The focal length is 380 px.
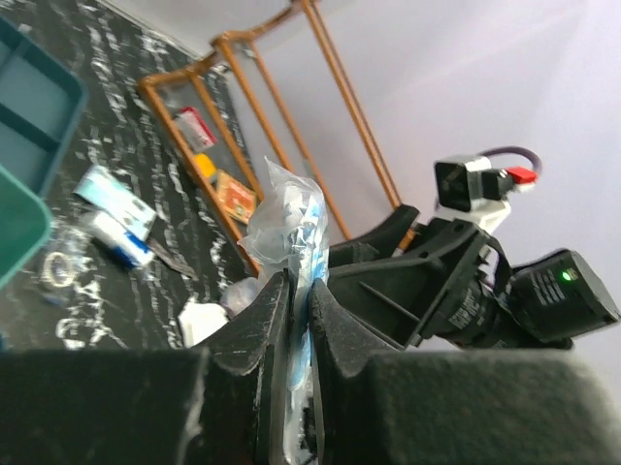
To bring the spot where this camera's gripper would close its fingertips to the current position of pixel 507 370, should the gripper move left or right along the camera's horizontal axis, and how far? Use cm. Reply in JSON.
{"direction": "right", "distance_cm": 1.9}

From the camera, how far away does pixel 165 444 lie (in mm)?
29

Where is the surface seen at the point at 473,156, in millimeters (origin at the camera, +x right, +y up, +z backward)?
(139, 64, -308)

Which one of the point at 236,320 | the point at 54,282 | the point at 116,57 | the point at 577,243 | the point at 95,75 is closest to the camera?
the point at 236,320

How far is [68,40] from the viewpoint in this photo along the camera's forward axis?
0.518 meters

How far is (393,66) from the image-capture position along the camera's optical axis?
826mm

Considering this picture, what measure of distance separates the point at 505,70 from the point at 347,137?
33.7cm

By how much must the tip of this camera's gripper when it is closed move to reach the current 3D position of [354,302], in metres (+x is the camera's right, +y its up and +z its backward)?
(0.035, -0.025, -0.101)

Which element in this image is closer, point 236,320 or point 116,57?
point 236,320

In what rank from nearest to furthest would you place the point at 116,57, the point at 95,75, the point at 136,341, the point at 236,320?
the point at 236,320, the point at 136,341, the point at 95,75, the point at 116,57

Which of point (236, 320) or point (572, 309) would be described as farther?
point (572, 309)

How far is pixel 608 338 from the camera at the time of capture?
67.9 centimetres

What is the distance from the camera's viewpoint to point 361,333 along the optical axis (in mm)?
88

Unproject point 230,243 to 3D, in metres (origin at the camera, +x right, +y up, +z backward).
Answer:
(-0.135, -0.016, -0.703)

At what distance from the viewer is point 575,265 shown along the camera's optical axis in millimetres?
269

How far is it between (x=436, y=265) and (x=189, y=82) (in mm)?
666

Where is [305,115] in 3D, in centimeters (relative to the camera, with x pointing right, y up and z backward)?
(0.4, 28.6, -91.0)

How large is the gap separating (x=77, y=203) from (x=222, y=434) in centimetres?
47.9

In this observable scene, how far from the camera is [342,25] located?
867mm

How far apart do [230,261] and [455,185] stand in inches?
18.26

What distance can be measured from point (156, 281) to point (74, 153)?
0.190 m

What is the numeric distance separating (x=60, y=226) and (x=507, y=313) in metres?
0.451

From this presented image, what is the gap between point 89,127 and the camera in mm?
500

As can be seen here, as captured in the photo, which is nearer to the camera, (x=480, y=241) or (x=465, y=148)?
(x=480, y=241)

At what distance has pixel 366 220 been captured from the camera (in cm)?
85.7

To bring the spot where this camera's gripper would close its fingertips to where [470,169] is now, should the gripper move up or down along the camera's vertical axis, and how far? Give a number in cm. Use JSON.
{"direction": "up", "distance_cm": 6.9}

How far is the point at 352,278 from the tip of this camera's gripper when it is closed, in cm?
10.3
